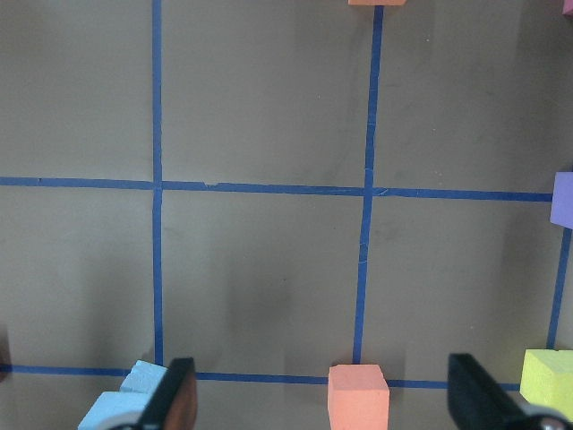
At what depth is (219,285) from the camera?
1.655 feet

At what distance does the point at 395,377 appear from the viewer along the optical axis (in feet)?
1.709

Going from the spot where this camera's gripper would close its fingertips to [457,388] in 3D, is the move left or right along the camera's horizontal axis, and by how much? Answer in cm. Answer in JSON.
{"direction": "right", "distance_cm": 4.4}

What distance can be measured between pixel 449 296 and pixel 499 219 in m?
0.108

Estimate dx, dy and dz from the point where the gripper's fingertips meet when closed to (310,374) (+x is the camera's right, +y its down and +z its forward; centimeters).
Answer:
(1.6, 14.1, 36.1)

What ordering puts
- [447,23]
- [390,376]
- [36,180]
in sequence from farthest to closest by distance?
[390,376]
[36,180]
[447,23]

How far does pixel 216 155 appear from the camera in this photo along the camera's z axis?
0.479 metres

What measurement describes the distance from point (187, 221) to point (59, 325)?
0.211 meters

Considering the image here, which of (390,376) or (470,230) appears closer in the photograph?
(470,230)

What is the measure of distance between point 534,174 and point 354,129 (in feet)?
0.701

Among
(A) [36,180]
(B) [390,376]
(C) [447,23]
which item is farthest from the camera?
(B) [390,376]

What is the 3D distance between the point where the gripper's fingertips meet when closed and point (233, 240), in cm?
34.5

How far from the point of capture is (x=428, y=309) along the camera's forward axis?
1.660ft

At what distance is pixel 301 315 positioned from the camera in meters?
0.509

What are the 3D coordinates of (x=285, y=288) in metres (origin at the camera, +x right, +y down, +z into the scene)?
(-0.004, 0.089, 0.504)

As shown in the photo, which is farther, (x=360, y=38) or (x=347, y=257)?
(x=347, y=257)

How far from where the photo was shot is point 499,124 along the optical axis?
46.9 centimetres

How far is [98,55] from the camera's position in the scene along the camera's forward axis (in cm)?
46.3

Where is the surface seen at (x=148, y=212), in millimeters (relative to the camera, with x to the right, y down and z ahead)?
(-165, -3, 491)

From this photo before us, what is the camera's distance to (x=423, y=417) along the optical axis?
0.530 m

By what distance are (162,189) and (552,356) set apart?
504 mm

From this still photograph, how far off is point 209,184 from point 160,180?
5.6cm

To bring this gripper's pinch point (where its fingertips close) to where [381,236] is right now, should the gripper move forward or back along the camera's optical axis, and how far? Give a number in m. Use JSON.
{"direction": "forward", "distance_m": 0.331}

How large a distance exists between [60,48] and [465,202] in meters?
0.490

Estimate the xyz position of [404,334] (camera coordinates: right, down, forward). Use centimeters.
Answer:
(14.2, 14.7, 51.2)

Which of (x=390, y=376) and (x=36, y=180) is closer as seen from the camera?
(x=36, y=180)

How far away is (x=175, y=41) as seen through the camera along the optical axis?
1.507 ft
